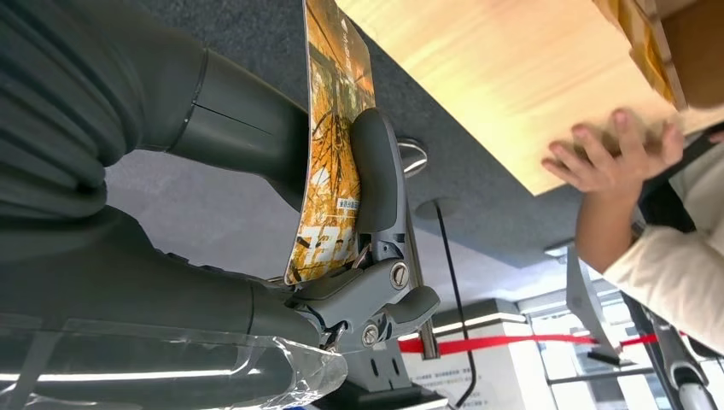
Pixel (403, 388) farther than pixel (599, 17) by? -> Approximately 775 millimetres
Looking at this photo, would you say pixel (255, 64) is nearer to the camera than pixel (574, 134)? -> No
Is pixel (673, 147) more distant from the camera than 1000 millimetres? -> No
